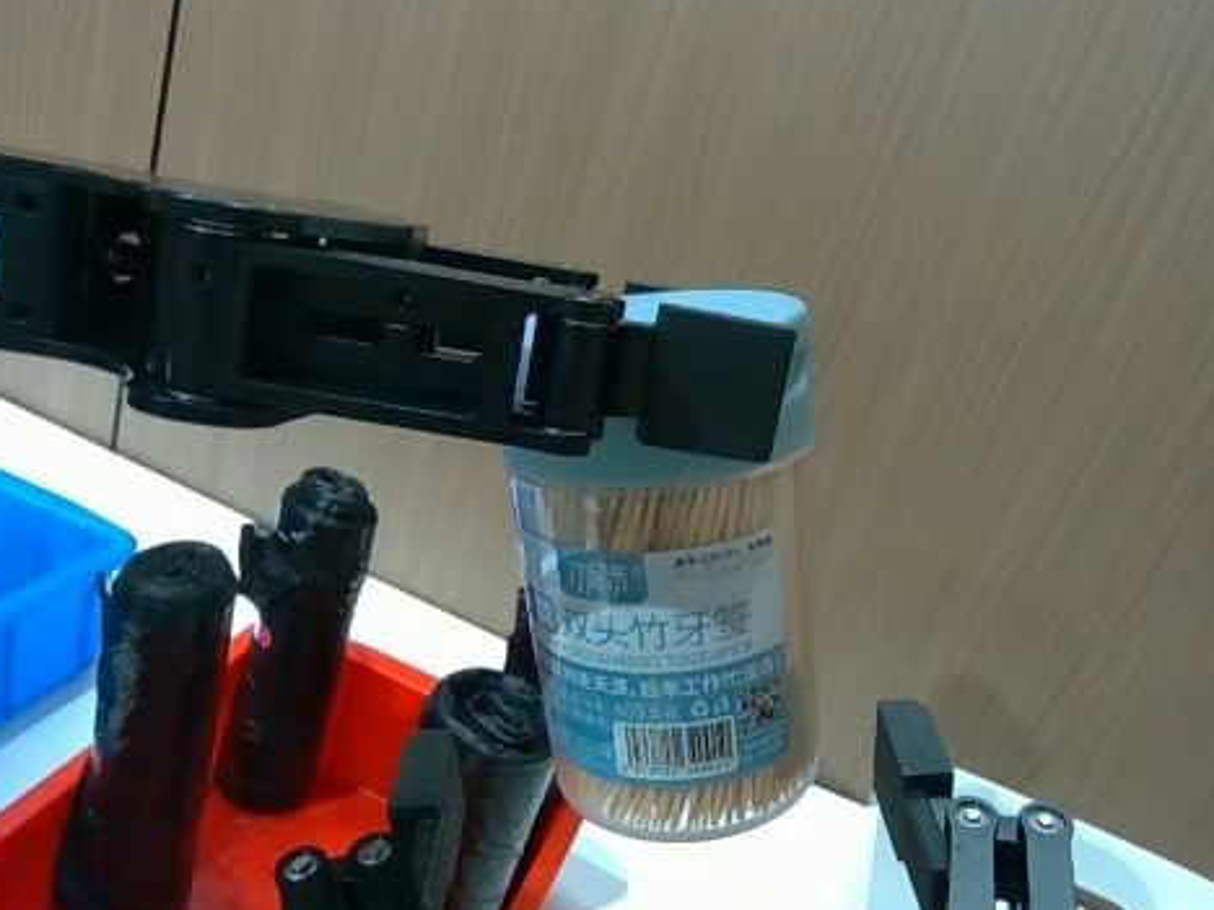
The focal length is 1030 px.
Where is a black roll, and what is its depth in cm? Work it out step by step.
Position in the image: (120, 890)
Endpoints: (91, 749), (209, 768)
Size in the image = √((209 - 91)² + (768 - 749)²) = 120 px
Actual size ≈ 3.9 cm
Distance from the camera = focal length · actual size / size in the image = 1030 · 3.9 / 120 = 33.5 cm
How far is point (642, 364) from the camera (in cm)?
13.2
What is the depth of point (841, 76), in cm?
51.3
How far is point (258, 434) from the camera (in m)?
0.671
